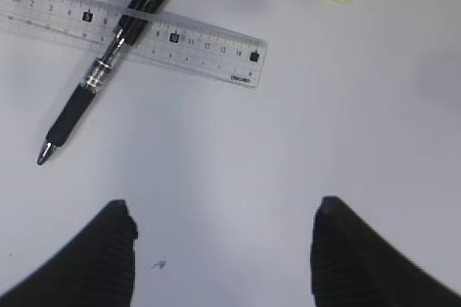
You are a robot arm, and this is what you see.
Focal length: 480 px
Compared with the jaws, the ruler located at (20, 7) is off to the left.
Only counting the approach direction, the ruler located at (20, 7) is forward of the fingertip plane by seven inches.
